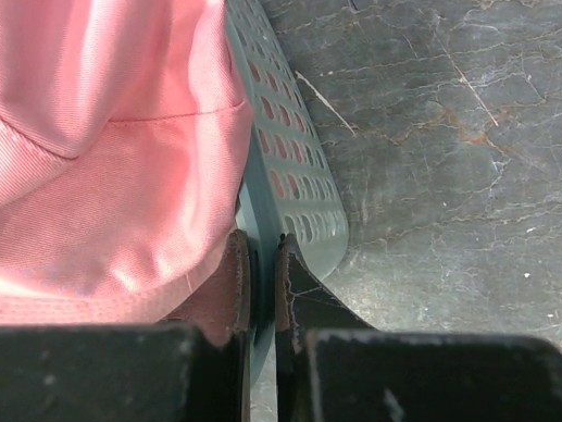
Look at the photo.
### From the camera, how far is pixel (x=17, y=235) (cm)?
11.0

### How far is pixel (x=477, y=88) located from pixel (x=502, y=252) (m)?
0.103

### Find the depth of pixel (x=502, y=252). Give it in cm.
26.2

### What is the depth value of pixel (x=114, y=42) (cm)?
10.8

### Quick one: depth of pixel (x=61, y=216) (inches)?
4.6

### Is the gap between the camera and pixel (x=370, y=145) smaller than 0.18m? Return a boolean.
False

